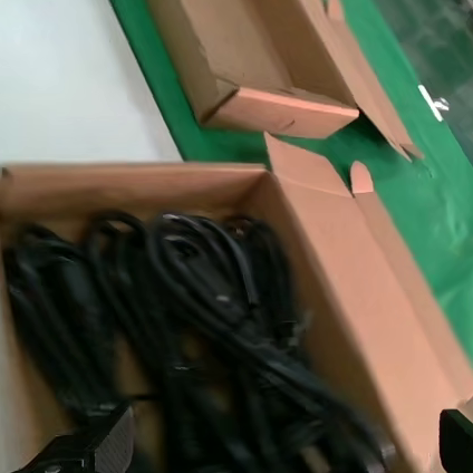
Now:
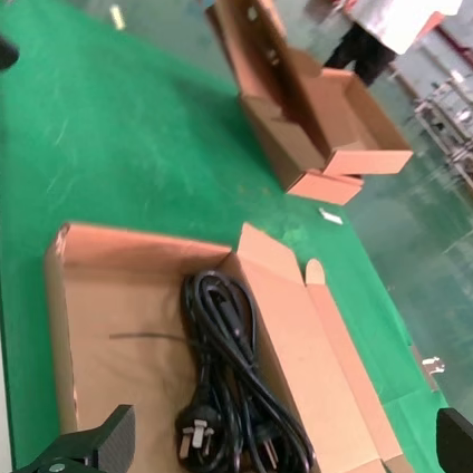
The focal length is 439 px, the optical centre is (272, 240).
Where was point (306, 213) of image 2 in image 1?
out of view
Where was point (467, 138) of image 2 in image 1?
out of view
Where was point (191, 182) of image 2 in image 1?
out of view
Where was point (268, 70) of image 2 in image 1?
out of view
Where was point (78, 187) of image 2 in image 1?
out of view
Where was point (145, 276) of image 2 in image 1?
out of view
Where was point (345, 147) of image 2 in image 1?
out of view
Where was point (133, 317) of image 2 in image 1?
out of view
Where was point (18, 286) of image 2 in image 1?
out of view
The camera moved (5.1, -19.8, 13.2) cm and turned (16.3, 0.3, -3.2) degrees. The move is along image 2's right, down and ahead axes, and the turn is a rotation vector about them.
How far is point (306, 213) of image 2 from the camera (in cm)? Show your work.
Match in image 1: out of view, so can't triangulate
Depth by eye ≈ 74.4 cm
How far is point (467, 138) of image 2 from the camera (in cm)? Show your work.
Match in image 1: out of view, so can't triangulate
Depth by eye ≈ 542.2 cm
